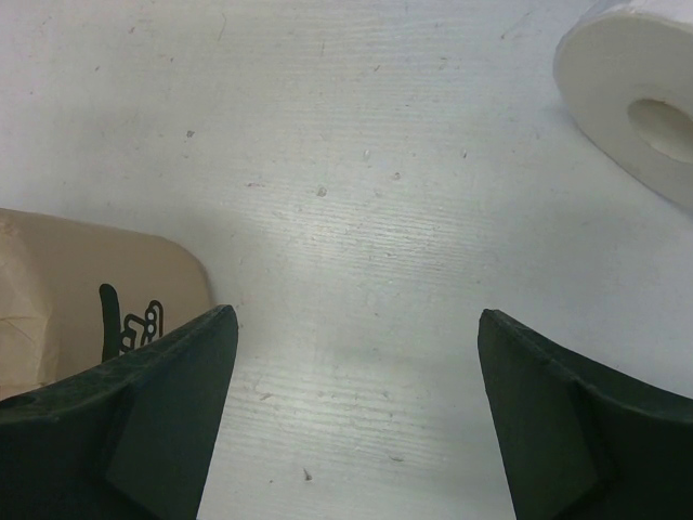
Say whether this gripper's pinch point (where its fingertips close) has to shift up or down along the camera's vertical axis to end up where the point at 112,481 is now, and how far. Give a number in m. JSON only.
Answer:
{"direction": "down", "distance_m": 0.018}

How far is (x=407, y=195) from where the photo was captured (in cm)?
25.6

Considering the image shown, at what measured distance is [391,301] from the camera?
253 mm

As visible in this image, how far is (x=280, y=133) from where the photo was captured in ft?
0.910

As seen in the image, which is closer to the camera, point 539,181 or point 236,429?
point 539,181

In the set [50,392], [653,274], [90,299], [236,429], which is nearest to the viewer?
[50,392]

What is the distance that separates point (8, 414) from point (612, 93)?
0.215 meters

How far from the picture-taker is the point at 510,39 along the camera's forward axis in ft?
0.820

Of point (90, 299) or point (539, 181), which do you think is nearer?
point (90, 299)

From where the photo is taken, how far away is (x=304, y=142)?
273 mm

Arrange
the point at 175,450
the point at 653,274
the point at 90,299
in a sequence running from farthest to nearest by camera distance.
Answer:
the point at 653,274, the point at 90,299, the point at 175,450

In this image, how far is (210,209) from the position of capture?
0.284 metres

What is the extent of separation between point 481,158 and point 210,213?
0.159 m

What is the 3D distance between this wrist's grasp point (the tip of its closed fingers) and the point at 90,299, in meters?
0.110

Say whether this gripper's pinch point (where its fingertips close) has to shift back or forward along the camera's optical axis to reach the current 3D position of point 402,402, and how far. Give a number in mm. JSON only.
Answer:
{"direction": "forward", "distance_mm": 97}

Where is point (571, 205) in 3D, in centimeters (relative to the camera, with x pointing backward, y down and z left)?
(-23.5, -2.8, -11.5)

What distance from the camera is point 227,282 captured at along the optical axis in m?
0.277

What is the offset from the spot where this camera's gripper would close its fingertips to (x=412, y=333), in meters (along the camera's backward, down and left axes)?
(-0.099, 0.021, -0.032)

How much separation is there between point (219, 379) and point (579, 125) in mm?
205

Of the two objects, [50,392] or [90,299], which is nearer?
[50,392]

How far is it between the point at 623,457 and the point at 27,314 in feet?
0.603

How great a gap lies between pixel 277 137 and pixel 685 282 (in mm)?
228

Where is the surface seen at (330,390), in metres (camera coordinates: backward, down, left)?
(-0.256, 0.071, 0.008)

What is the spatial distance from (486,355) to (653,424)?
0.261 feet

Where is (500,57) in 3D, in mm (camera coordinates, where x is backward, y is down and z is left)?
(-250, -110, -84)

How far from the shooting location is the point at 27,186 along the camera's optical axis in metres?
0.318

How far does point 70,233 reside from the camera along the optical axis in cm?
19.8
